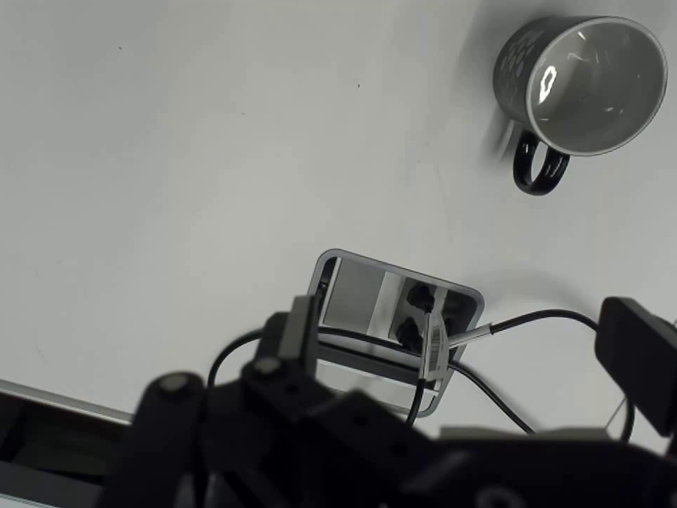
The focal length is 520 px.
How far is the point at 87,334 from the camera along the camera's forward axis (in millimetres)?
534

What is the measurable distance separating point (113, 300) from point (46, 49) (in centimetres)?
22.9

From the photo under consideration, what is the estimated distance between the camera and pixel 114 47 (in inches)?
16.53

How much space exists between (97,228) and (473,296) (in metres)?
0.353

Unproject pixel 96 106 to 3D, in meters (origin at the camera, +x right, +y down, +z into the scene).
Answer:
(-0.201, -0.123, 0.440)

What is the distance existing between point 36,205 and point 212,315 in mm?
185

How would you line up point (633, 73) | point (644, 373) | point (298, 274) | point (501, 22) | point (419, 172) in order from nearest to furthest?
1. point (644, 373)
2. point (633, 73)
3. point (501, 22)
4. point (419, 172)
5. point (298, 274)

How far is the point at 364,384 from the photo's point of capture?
536 mm

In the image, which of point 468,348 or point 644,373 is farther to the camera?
point 468,348

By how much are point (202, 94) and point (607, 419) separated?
0.507 m

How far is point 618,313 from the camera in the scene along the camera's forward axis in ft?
0.484

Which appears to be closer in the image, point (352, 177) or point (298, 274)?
point (352, 177)

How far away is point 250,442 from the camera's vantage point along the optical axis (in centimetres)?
11.5

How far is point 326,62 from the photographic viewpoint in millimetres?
412

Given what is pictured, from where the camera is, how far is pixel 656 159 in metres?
0.418

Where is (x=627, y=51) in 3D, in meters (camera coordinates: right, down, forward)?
(0.188, -0.132, 0.330)

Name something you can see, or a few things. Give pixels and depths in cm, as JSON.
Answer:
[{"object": "mug", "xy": [596, 88], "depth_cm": 38.8}]

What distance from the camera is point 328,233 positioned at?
18.52 inches
